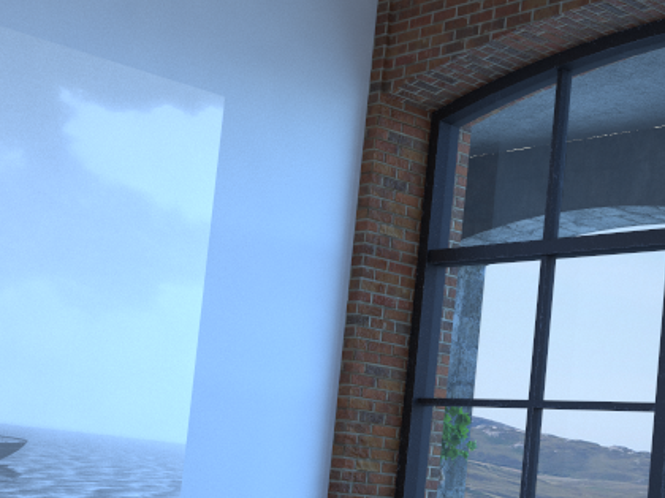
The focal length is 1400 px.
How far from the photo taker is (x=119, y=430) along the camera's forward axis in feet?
22.4

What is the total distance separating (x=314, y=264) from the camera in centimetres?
766

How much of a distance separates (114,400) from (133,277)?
2.01 ft

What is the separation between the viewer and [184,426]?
7073mm

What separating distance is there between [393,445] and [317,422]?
49 cm

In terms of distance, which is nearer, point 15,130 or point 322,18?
point 15,130

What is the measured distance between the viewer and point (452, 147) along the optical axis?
8083 millimetres

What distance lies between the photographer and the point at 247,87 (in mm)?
7463

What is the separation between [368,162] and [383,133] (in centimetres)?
19

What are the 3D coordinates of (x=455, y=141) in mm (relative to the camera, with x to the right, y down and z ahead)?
(704, -613, 8071)

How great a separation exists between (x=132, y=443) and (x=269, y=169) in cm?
164

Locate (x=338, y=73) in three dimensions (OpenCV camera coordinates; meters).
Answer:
(0.04, -0.96, 7.86)

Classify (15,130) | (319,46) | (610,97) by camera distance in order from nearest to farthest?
(15,130), (610,97), (319,46)

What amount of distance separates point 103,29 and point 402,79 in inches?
67.9

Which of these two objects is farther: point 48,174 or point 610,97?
point 610,97

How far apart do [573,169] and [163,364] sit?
234 centimetres

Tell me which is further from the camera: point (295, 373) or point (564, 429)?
point (295, 373)

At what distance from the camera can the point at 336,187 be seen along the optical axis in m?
7.80

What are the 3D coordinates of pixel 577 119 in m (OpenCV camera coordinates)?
(1.28, -0.68, 7.36)

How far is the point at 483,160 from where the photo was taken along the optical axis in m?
7.86

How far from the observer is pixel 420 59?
7733 millimetres

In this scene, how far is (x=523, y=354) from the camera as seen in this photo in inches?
289

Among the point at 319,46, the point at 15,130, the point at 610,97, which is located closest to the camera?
the point at 15,130
